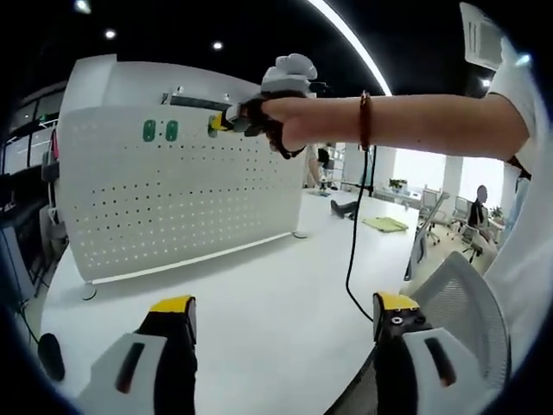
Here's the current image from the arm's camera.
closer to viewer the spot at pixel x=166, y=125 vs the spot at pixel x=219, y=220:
spot at pixel x=166, y=125
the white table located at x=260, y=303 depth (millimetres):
319
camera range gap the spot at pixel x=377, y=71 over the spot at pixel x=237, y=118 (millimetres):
1515
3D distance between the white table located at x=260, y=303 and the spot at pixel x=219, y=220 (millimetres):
234
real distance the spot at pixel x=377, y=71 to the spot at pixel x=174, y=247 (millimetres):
2982
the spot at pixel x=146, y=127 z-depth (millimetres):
260
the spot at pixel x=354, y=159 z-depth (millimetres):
4778
